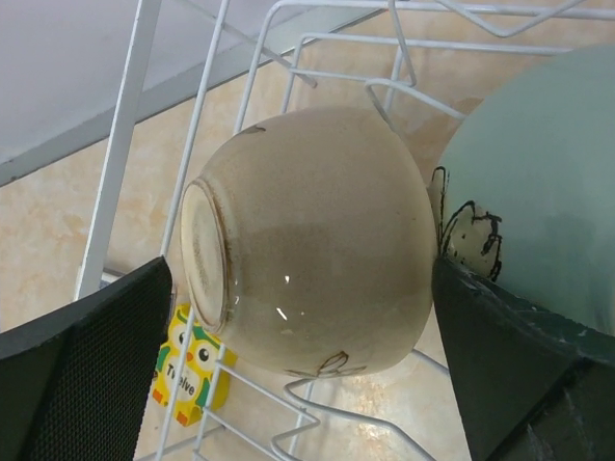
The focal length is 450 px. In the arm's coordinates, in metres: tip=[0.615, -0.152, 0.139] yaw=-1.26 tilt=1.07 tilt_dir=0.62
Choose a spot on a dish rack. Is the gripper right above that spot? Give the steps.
Dish rack: pixel (402, 82)
Going straight down, the gripper lands at: (301, 270)
Gap right in the image ≈ 0.008 m
Gap up in the image ≈ 0.103 m
Image right, in the arm's axes = (cos(yaw), sin(yaw)) = (cos(-1.26), sin(-1.26)) = (0.306, -0.952)
Image up, in the arm's axes = (-sin(yaw), cos(yaw)) = (0.952, 0.306)
Move = gap right * image right + gap up * image up = 0.008 * (0.306, -0.952) + 0.103 * (0.952, 0.306) = (0.101, 0.024) m
New position = tip + move = (0.615, -0.152) + (0.101, 0.024) = (0.716, -0.128) m
Length of the move = sqrt(0.101^2 + 0.024^2) = 0.104 m
Lined up (within 0.02 m)? 0.104 >= 0.02, so no
